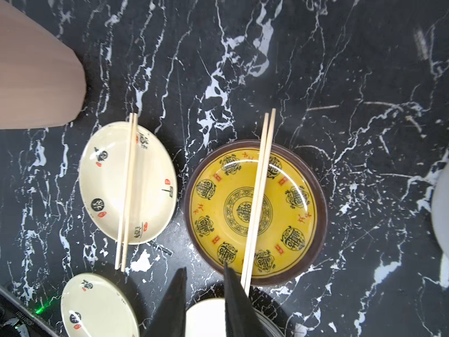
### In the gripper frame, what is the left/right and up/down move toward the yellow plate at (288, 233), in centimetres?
Right 8.8 cm, down 6.0 cm.

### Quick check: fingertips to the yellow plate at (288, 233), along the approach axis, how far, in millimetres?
92 mm.

